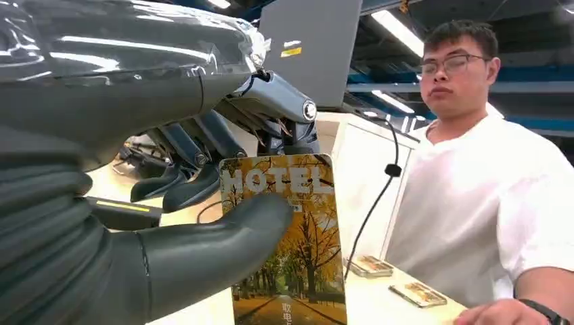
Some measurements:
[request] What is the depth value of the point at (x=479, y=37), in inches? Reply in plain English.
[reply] In this image, the depth of the point at (x=479, y=37) is roughly 23.6 inches.
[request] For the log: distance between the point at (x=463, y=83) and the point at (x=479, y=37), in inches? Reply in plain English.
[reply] Measured in 3D, the distance from the point at (x=463, y=83) to the point at (x=479, y=37) is 3.7 inches.
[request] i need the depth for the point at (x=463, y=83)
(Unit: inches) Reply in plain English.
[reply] The depth at the point at (x=463, y=83) is 24.4 inches.
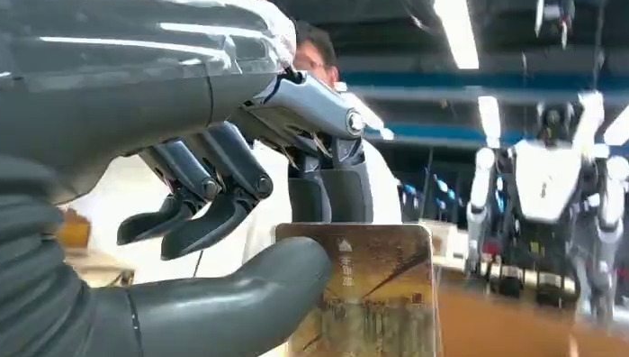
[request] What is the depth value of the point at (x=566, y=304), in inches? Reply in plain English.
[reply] In this image, the depth of the point at (x=566, y=304) is roughly 63.4 inches.
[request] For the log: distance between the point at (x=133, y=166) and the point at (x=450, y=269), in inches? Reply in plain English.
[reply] Measured in 3D, the distance from the point at (x=133, y=166) to the point at (x=450, y=269) is 77.9 inches.
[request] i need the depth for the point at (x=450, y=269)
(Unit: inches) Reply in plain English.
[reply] The depth at the point at (x=450, y=269) is 90.6 inches.
